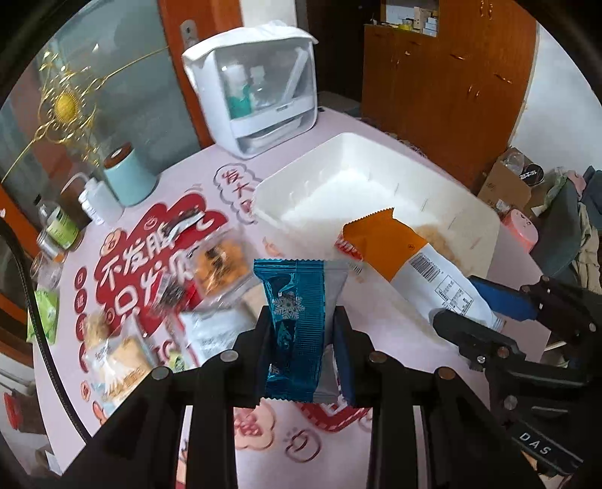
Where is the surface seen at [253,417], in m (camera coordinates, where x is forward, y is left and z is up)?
(0.228, 0.056, -0.197)

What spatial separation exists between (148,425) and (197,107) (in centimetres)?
65.9

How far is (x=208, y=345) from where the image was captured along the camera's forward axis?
0.732 feet

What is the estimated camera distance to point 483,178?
1.260 m

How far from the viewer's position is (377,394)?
64mm

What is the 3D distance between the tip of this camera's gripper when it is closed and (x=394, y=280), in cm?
6.3

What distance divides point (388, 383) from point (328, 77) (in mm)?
3402

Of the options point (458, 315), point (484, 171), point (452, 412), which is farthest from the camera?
point (484, 171)

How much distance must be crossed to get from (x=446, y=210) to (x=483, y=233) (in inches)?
3.03

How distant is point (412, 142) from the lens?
5.437ft

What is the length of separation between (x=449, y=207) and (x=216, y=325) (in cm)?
38.5

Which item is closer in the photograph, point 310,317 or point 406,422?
point 406,422

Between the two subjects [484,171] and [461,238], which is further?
[484,171]

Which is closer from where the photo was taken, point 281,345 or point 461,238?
point 281,345

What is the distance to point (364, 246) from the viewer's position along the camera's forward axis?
148 millimetres

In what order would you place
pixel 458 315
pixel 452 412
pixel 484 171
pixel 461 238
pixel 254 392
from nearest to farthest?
pixel 452 412
pixel 254 392
pixel 458 315
pixel 461 238
pixel 484 171

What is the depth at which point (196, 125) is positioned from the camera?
520 mm

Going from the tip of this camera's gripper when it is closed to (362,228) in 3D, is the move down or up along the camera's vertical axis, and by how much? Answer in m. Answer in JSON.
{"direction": "up", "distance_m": 0.053}

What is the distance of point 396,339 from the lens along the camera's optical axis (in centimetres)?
26.7

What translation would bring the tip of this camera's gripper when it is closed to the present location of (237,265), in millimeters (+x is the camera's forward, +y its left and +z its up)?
(175, 83, 21)

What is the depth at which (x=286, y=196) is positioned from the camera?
365mm

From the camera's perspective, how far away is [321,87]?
8.552 ft

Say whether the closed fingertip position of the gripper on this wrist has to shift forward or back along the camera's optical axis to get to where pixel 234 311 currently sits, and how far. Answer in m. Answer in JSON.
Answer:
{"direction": "forward", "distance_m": 0.122}

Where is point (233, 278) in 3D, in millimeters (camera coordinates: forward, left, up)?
(298, 87, -31)

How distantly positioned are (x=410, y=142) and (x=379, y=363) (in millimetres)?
2118

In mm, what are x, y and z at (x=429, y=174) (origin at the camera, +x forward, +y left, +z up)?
(316, -210, 131)

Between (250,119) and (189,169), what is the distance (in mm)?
217
